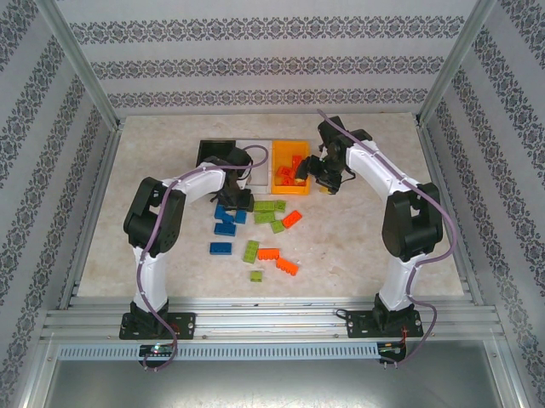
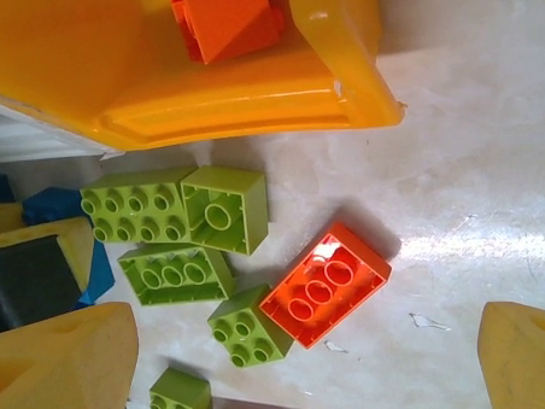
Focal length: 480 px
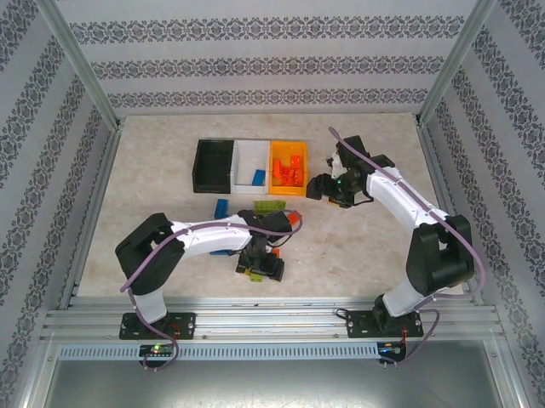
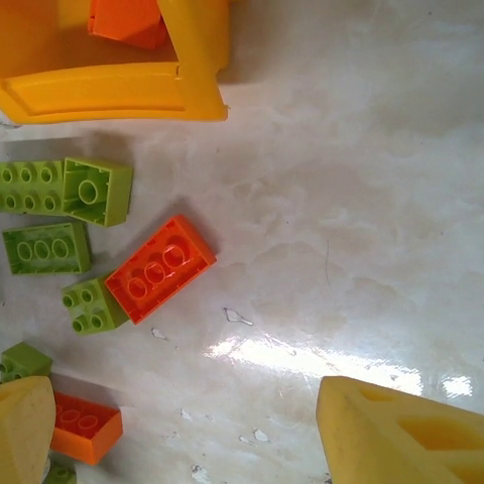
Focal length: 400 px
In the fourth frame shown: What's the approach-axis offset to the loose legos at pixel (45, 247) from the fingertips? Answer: 16.3 cm.
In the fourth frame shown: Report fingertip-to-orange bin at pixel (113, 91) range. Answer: 13.2 cm.
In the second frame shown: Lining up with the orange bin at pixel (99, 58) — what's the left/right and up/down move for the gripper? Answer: Left 7.8 cm; up 2.5 cm.
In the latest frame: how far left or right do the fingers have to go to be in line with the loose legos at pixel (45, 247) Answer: Left 8.9 cm.
